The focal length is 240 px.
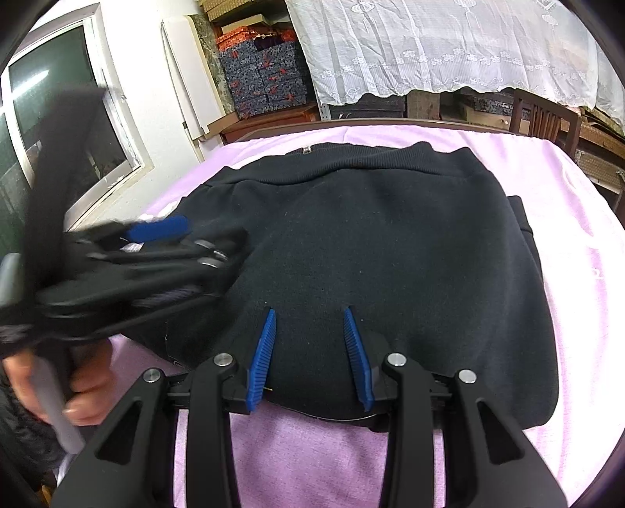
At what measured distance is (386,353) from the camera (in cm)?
8.0

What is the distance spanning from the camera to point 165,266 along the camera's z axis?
10.3 cm

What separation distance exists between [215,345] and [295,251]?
78mm

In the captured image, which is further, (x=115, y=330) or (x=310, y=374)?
(x=310, y=374)

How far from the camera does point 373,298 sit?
0.406ft

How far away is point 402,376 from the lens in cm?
6.6

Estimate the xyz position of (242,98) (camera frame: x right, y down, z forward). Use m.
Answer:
(-0.419, -0.993, 1.223)

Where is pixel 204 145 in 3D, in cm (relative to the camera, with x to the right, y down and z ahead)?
(-62.8, -66.8, 122.5)

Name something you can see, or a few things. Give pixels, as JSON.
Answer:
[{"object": "window", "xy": [33, 68]}, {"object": "white lace curtain", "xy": [449, 47]}, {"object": "pink cloth", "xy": [577, 250]}, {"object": "wooden chair", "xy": [543, 117]}, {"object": "large black sweater", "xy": [390, 242]}]

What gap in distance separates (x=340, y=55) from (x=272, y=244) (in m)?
1.029

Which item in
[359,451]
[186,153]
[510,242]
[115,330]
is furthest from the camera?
[186,153]

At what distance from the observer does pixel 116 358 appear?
16.8 centimetres

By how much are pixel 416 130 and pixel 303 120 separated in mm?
861

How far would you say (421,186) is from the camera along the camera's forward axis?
0.164 meters

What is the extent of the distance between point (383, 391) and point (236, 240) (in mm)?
134

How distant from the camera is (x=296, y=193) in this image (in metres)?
0.201

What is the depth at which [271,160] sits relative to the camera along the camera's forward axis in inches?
9.45
